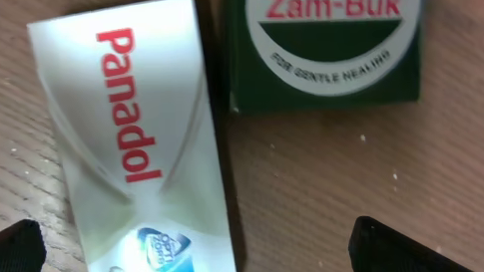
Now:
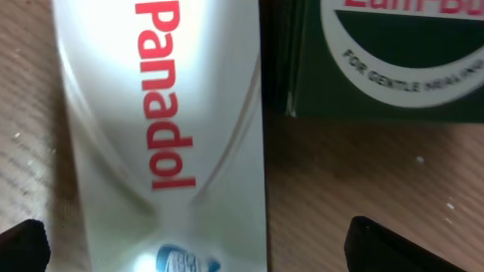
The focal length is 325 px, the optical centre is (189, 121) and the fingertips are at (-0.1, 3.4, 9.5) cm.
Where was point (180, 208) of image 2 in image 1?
[151, 196]
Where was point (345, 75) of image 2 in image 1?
[275, 73]
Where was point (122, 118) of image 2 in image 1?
[95, 126]
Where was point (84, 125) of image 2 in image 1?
[65, 135]
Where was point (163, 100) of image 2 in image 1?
[127, 109]
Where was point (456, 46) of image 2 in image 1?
[364, 41]
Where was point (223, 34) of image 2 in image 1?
[170, 51]
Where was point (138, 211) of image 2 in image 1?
[117, 202]
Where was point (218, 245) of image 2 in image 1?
[186, 225]
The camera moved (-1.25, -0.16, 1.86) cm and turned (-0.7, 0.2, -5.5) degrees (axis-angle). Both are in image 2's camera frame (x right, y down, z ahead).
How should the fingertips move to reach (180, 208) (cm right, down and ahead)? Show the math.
Same point in image 1: (151, 196)
Lens distortion: small
Corrected for the turn = (151, 196) rotated by (0.7, -0.2, 5.5) degrees = (143, 188)
Shift in x = 143 - 180 = -37 px
Pixels from centre = 143 - 189 = -46 px
Depth = (focal length × move right - pixels from centre × move ahead) / shift = (325 × (-1.25) - (-46) × 1.86) / (-37) = (-406.25 - (-85.56)) / (-37) = -320.69 / (-37) = 8.7 cm
Right of the camera = (x - centre x) × depth / focal length = (180 - 189) × 8.7 / 325 = -0.2 cm
Down from the camera = (y - centre y) × depth / focal length = (208 - 121) × 8.7 / 325 = 2.3 cm
From the fingertips = (right, down, depth) - fingertips = (-0.2, 2.3, 8.7) - (-0.1, 3.4, 9.5) = (-0.1, -1.1, -0.8) cm
Between the fingers? maybe
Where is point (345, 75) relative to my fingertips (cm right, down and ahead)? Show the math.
Same point in image 1: (275, 73)
Lens distortion: small
Corrected for the turn = (275, 73) rotated by (0.7, -0.2, 5.5) degrees = (278, 77)
Shift in x = 278 - 345 = -67 px
Pixels from centre = 278 - 189 = 89 px
Depth = (focal length × move right - pixels from centre × move ahead) / shift = (325 × (-1.25) - 89 × 1.86) / (-67) = (-406.25 - 165.54) / (-67) = -571.79 / (-67) = 8.5 cm
Right of the camera = (x - centre x) × depth / focal length = (345 - 189) × 8.5 / 325 = 4.1 cm
Down from the camera = (y - centre y) × depth / focal length = (75 - 121) × 8.5 / 325 = -1.2 cm
From the fingertips = (right, down, depth) - fingertips = (4.1, -1.2, 8.5) - (-0.1, 3.4, 9.5) = (4.2, -4.6, -1.0) cm
Between the fingers? no
